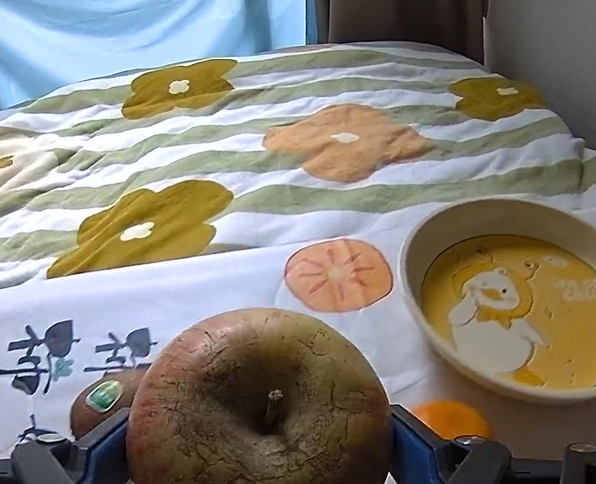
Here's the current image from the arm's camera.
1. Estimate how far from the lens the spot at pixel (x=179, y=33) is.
Approx. 147.9cm.
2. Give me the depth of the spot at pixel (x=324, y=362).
Approx. 11.8cm.
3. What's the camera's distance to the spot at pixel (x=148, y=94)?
Approx. 114.8cm.
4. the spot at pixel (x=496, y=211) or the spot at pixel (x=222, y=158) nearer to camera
The spot at pixel (x=496, y=211).
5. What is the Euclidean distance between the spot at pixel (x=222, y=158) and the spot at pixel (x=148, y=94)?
Approx. 39.2cm.
